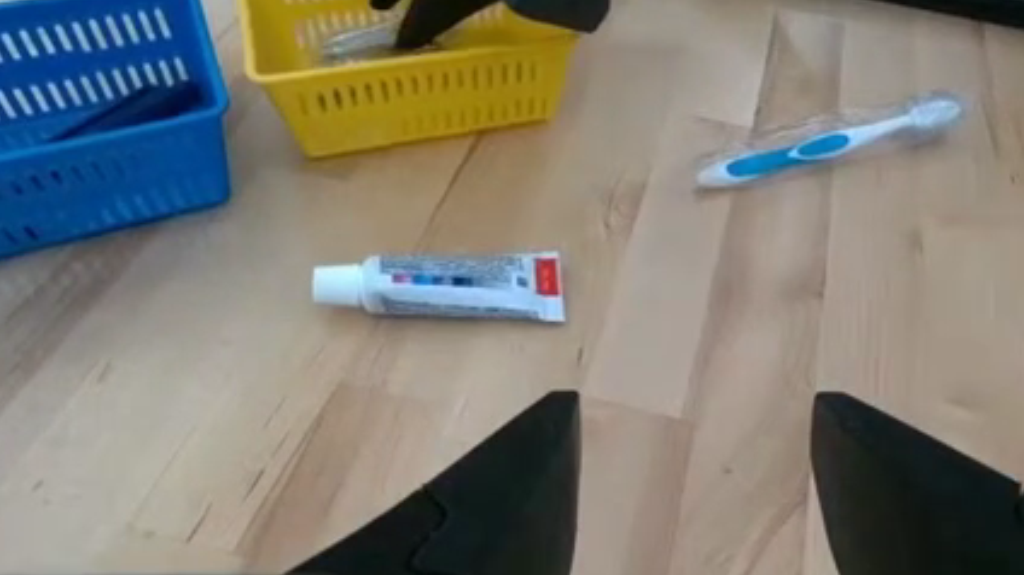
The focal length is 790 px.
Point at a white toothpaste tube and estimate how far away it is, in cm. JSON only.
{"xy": [486, 288], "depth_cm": 32.3}
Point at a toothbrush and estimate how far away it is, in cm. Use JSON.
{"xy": [931, 112], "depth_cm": 42.7}
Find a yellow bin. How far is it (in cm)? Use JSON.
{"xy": [481, 83], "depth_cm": 37.3}
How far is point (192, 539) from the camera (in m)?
0.260
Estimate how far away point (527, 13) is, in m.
0.333
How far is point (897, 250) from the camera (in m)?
0.376
